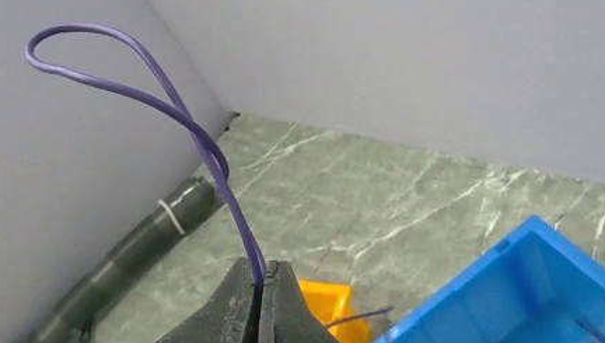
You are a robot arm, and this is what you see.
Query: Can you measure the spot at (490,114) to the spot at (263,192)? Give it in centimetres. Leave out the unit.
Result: 31.5
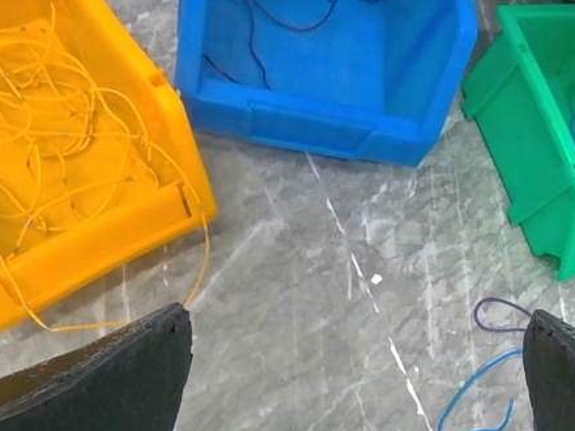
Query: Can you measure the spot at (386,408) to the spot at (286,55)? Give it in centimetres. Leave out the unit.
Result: 24.6
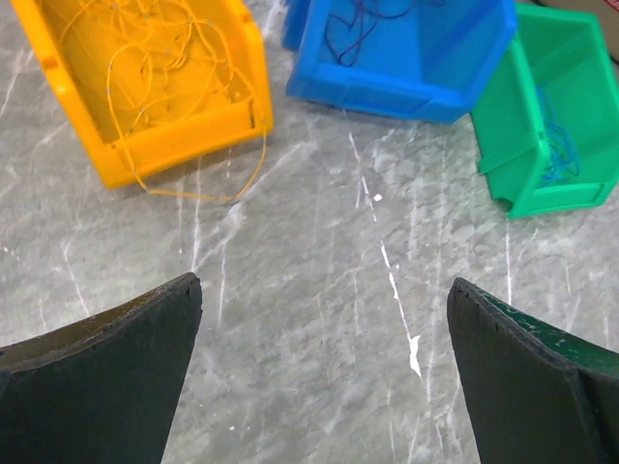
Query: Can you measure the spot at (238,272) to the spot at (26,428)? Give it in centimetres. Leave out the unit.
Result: 23.8
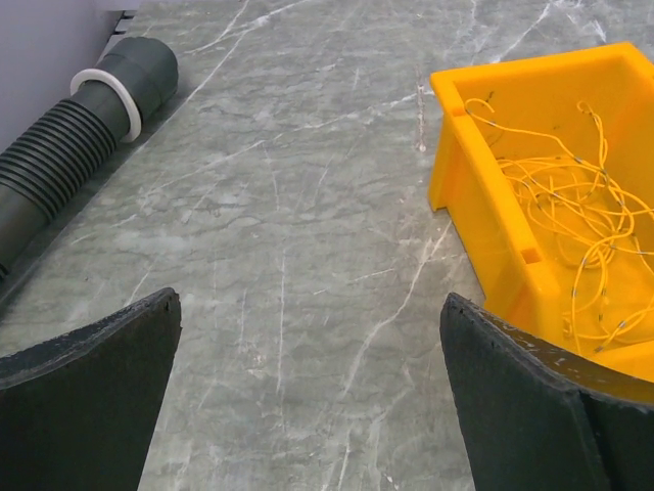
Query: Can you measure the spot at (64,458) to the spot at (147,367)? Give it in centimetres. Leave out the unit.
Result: 3.8
